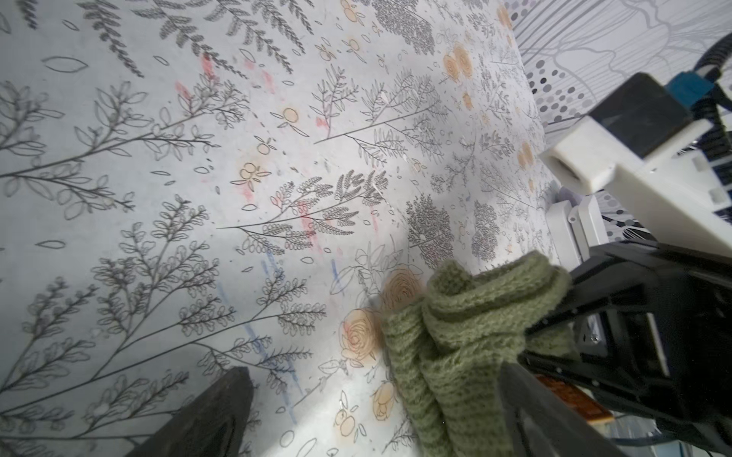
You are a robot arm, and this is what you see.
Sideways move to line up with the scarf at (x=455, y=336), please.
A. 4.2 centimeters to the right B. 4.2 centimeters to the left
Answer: A
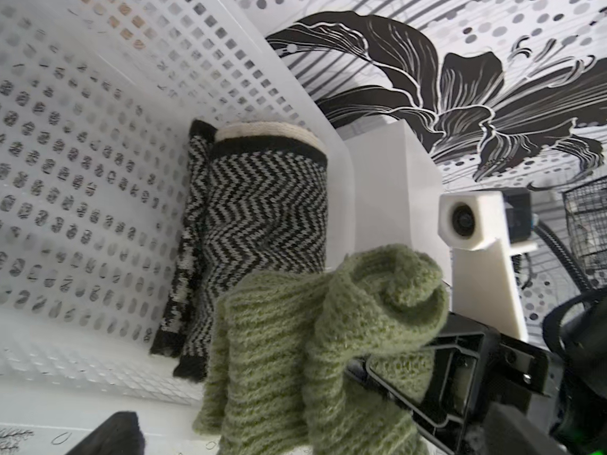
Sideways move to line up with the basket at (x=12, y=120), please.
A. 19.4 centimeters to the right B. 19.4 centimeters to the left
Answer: B
